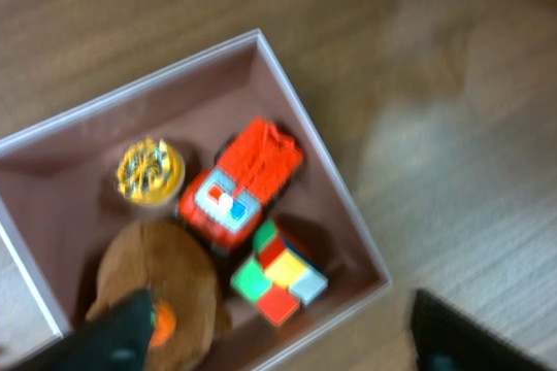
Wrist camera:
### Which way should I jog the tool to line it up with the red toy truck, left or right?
Left.

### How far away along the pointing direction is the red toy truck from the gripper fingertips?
About 13.3 cm.

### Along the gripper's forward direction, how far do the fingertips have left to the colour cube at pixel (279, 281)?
About 11.5 cm.

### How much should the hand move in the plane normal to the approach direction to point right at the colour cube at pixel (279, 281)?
0.3 cm left, 9.5 cm down.

